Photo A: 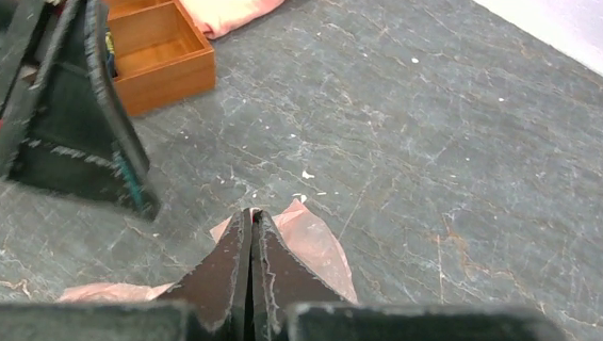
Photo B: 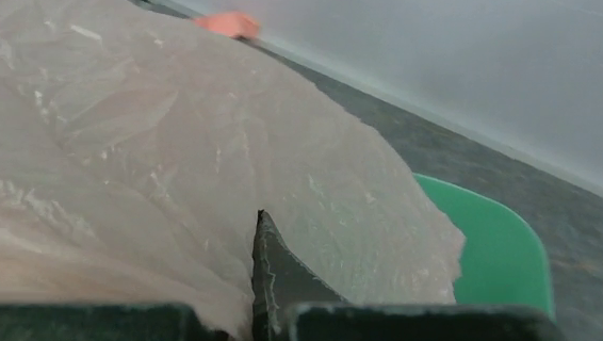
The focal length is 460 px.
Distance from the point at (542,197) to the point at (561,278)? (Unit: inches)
~5 inches.
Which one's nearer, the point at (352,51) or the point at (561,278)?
The point at (561,278).
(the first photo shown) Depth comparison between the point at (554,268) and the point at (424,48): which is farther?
The point at (424,48).
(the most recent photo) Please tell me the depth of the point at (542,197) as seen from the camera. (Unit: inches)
~27 inches.
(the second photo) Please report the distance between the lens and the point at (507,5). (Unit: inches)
~24 inches.
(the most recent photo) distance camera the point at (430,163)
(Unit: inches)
~28 inches.
